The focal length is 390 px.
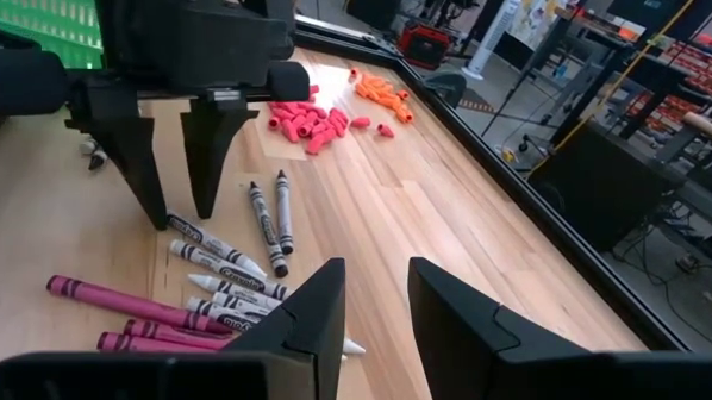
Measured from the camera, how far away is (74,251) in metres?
0.205

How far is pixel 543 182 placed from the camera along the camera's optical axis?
220.9cm

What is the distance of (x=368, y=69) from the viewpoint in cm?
63.8

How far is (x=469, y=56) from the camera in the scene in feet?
12.730

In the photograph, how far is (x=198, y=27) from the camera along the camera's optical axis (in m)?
0.163

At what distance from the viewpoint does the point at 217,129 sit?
0.766 feet

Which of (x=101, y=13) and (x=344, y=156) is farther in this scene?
(x=344, y=156)

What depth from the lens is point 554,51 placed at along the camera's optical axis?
3637mm

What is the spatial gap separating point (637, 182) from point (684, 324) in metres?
0.713

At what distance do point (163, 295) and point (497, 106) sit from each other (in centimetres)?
372.2

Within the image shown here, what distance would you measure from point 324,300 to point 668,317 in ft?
7.945

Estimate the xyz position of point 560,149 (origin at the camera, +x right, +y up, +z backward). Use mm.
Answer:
(1134, 281, -2176)

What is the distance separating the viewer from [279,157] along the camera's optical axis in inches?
13.75

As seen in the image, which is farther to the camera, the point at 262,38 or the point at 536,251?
the point at 536,251

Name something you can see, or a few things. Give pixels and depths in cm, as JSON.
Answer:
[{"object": "silvery-grey crayons", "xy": [233, 268], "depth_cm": 23.0}]

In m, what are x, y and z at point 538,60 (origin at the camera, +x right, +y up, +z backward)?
(1.630, 1.249, -3.495)

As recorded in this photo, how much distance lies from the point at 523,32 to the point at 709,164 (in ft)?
7.985

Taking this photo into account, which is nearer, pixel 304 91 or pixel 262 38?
pixel 262 38
